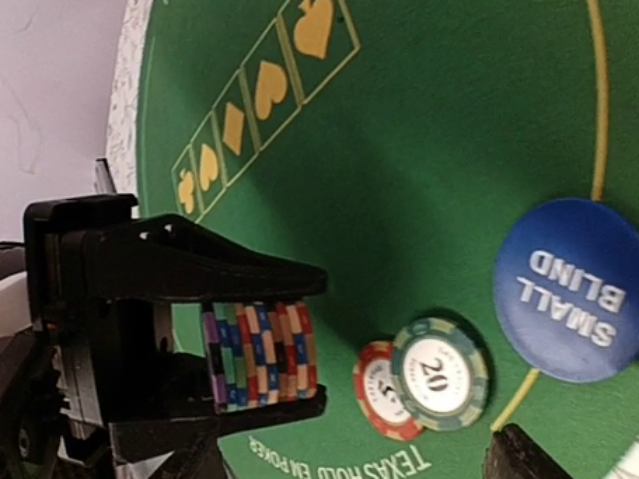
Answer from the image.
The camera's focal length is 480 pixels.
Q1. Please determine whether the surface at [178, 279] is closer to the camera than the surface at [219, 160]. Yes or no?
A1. Yes.

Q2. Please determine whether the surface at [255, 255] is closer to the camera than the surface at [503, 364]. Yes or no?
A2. No.

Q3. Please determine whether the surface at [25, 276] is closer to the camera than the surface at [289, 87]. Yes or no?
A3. Yes.

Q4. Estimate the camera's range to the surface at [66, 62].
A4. 573 millimeters.

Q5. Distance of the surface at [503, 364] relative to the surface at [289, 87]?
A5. 152 millimeters.

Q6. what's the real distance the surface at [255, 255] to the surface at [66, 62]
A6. 573 millimeters.

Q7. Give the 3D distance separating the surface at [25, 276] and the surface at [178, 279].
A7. 62 millimeters.

